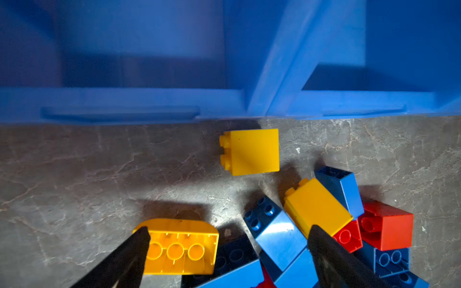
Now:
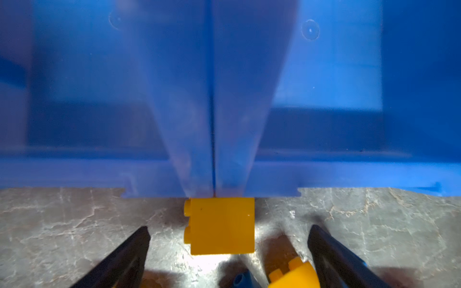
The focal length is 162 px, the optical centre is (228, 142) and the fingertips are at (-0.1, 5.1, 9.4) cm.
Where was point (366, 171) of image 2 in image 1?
[361, 98]
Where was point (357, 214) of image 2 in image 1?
[344, 148]
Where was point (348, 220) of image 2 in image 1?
[338, 153]
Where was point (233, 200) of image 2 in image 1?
[264, 131]
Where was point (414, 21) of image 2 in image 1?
out of view
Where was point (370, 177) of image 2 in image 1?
[362, 103]
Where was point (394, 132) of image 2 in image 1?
[372, 81]
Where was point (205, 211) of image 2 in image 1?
[242, 140]
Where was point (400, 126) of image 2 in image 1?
[377, 75]
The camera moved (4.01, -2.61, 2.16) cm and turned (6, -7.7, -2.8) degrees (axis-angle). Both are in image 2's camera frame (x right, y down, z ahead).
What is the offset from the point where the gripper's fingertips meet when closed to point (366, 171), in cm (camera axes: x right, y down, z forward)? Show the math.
Match in image 1: (361, 98)
Lens distortion: small, but non-square pixels can throw off triangulation
Depth by eye ≈ 8.0 cm
Right of the camera = (x − centre x) × depth ÷ focal length = (366 − 228) × 8.0 ÷ 162 = 6.8 cm
Down from the camera = (y − centre y) × depth ÷ focal length = (171 − 142) × 8.0 ÷ 162 = 1.4 cm
From the fingertips = (right, down, depth) − fingertips = (6.8, 1.4, 8.0) − (-0.1, 5.1, 9.4) = (6.9, -3.7, -1.4) cm
Between the fingers? no
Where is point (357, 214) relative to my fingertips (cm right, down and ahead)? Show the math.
Match in image 1: (344, 148)
Lens distortion: small, but non-square pixels can throw off triangulation
Depth by eye ≈ 13.5 cm
Right of the camera ≈ 10.8 cm
Down from the camera ≈ 5.6 cm
From the fingertips = (right, down, depth) − fingertips = (10.8, 5.6, 13.5) − (-0.1, 5.1, 9.4) = (10.9, 0.5, 4.1) cm
Between the fingers? no
